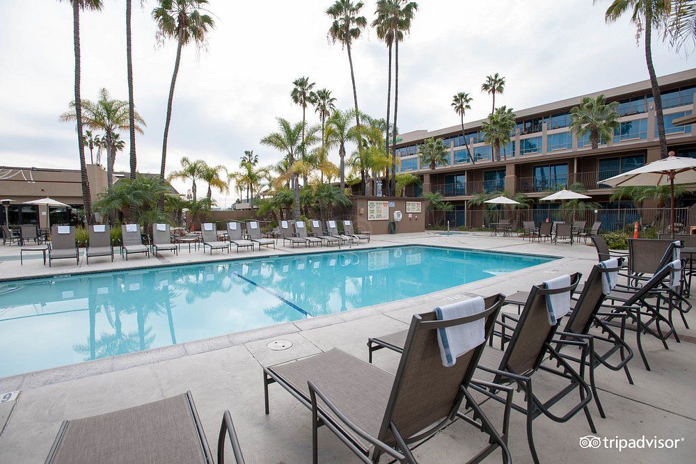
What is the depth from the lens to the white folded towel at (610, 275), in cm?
235.2
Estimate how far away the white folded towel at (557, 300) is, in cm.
186.7
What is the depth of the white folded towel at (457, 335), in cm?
136.2
